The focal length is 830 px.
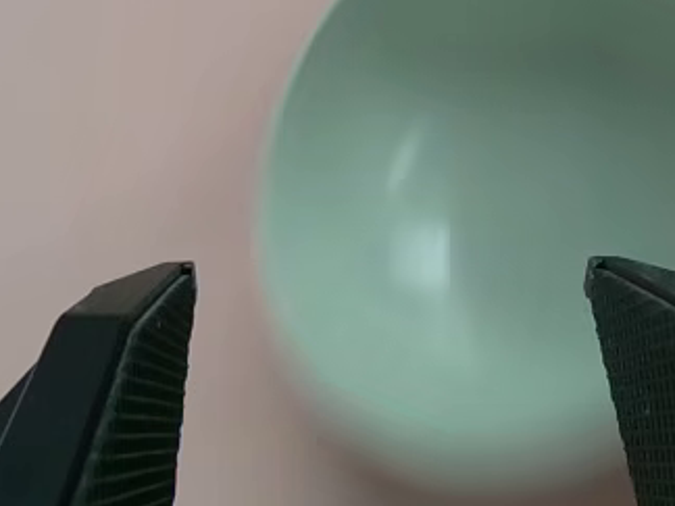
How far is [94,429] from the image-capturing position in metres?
0.067

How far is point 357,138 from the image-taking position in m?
0.253

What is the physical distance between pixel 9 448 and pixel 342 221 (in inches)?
7.28

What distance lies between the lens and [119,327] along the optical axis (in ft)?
0.253

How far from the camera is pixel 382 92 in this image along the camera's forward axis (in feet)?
0.827

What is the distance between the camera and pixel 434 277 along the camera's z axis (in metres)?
0.243

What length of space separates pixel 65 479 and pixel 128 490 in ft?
0.034

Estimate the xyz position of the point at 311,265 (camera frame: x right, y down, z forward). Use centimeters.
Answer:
(-0.8, 0.3, 23.6)

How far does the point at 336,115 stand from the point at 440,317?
2.69 inches

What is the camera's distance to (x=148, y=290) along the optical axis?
3.42 inches

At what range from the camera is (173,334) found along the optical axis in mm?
90

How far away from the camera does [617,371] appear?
9.9cm

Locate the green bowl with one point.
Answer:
(536, 159)

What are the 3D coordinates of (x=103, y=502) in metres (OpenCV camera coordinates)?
(-0.019, 0.020, 0.066)

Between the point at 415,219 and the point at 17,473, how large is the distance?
196 millimetres
